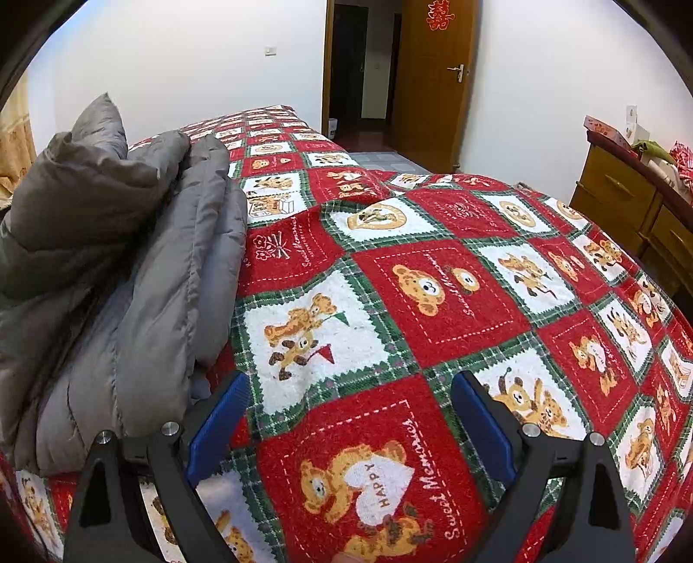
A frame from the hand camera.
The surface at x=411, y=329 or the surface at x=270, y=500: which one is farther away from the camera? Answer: the surface at x=411, y=329
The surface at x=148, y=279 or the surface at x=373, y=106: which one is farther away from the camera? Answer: the surface at x=373, y=106
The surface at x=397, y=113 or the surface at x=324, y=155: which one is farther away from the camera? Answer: the surface at x=397, y=113
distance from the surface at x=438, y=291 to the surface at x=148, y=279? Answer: 6.6 inches
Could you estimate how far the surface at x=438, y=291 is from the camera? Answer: 6.3 inches, roughly.
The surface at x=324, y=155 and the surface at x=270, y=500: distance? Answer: Roughly 18.0 inches in a straight line.
